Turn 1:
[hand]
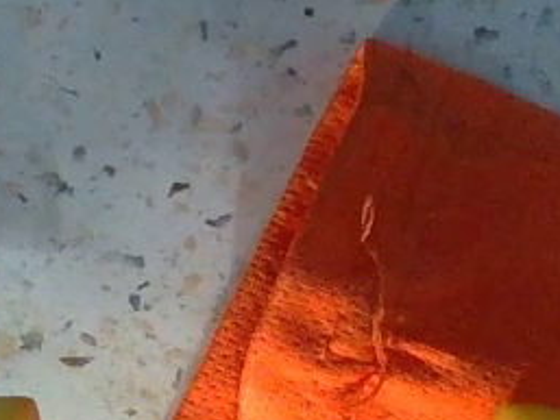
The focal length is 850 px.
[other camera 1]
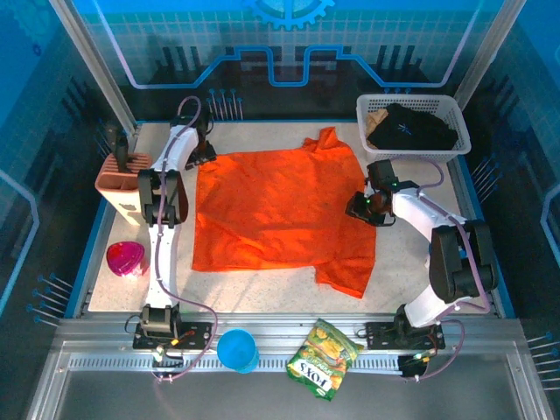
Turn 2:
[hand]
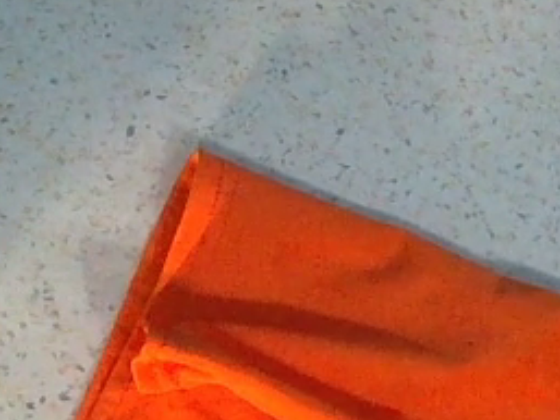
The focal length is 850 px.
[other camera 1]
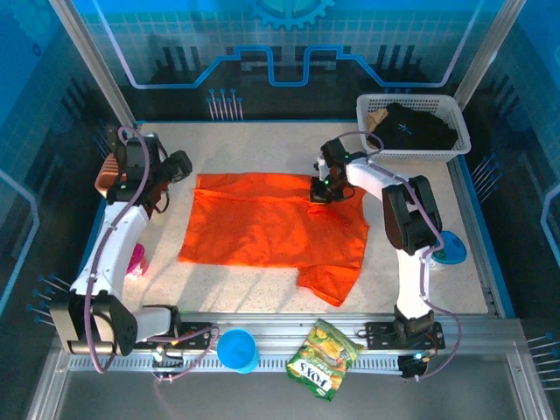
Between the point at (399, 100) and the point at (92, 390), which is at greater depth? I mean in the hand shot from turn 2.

the point at (399, 100)

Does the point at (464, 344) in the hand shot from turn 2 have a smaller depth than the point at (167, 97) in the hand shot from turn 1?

no

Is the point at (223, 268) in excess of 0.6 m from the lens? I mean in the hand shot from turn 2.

no

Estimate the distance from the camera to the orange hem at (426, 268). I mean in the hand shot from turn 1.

about 0.109 m

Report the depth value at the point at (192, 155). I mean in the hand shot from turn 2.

about 0.354 m

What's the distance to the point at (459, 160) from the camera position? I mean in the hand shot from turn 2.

about 0.401 m

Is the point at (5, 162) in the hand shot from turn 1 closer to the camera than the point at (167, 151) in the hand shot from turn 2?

yes

